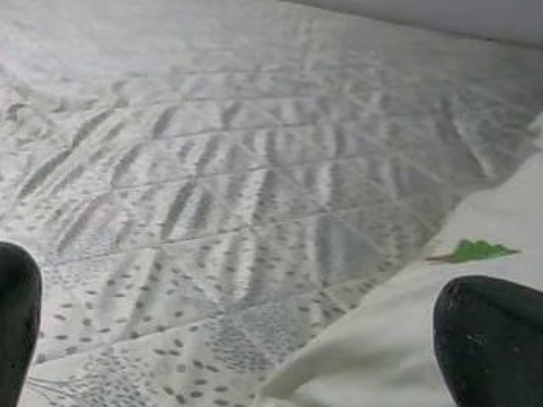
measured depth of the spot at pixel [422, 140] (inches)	34.8
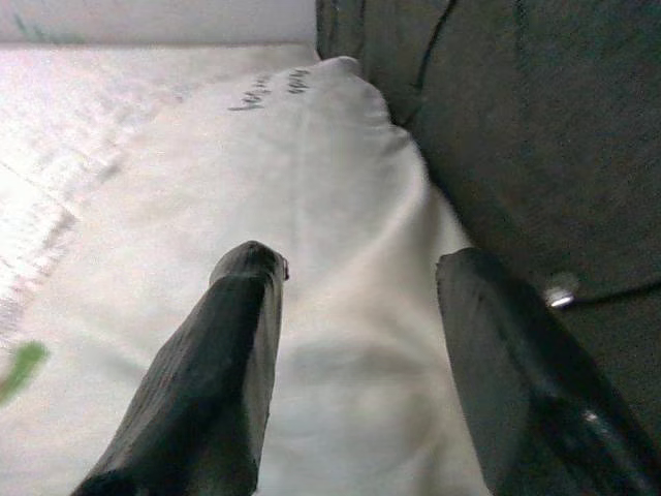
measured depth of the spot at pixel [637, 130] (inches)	6.2
